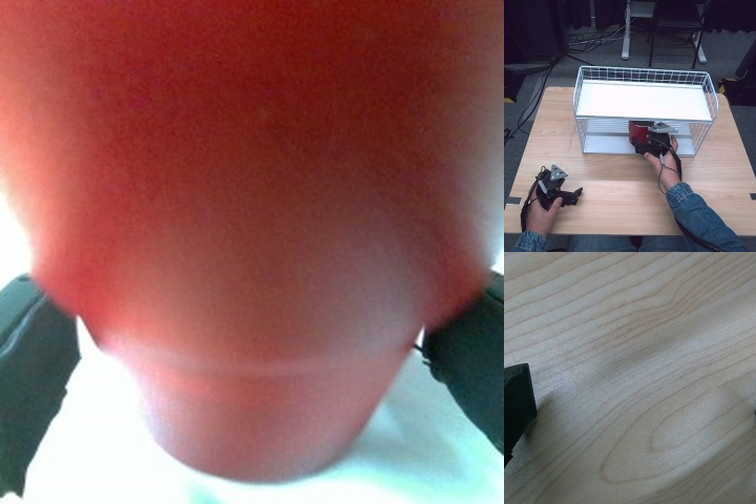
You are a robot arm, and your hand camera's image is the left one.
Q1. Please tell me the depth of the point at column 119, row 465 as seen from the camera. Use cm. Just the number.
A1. 11.8

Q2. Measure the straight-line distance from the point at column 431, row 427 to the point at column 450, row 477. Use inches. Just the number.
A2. 0.5

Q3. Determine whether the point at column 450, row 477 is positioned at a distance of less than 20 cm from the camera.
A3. yes

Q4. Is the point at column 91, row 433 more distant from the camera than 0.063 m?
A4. yes

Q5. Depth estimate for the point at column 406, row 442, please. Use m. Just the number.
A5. 0.125

